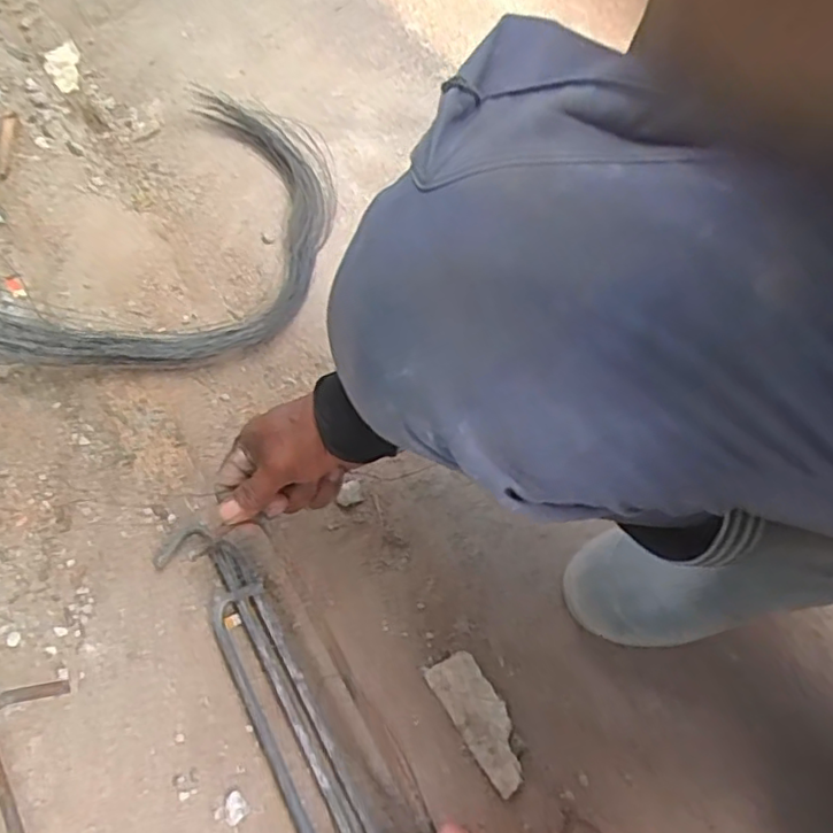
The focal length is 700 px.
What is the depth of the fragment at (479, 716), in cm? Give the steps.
Edges: (441, 660), (520, 785)
True size ~ 11.0 cm
Size in the image = sqrt((520 - 441)**2 + (785 - 660)**2) = 148 px
Depth = focal length * true size / size in the image = 700 * 11.0 / 148 = 52.0 cm
